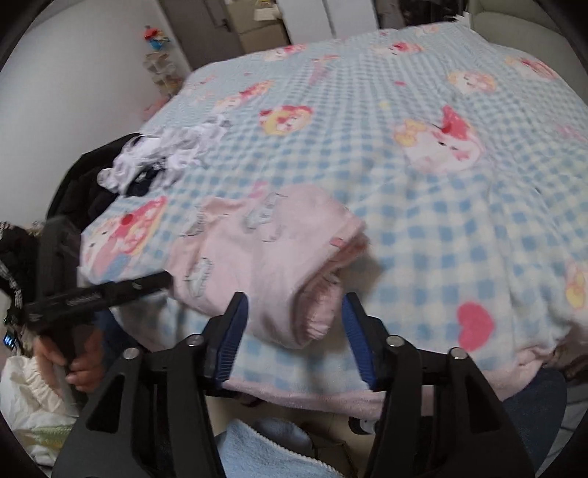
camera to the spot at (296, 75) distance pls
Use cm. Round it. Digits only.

55

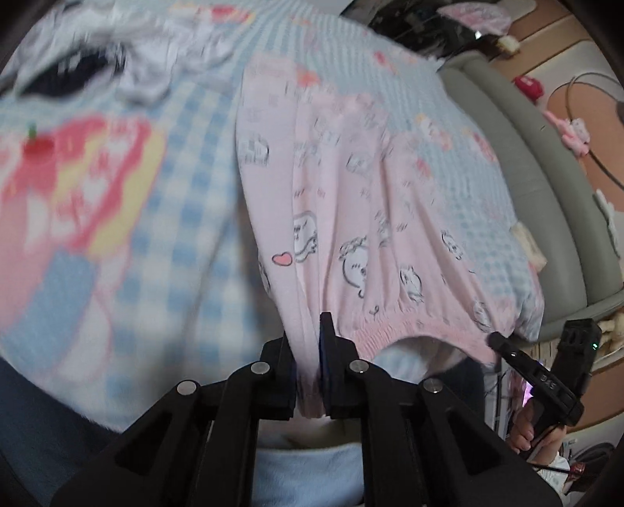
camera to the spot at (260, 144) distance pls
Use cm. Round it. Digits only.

17

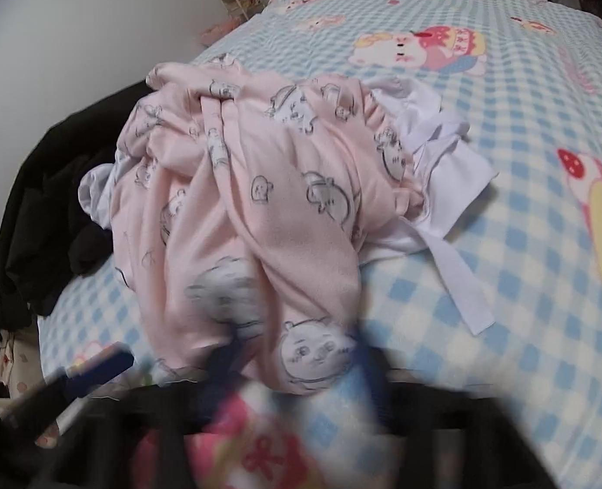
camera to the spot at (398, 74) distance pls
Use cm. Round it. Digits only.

26

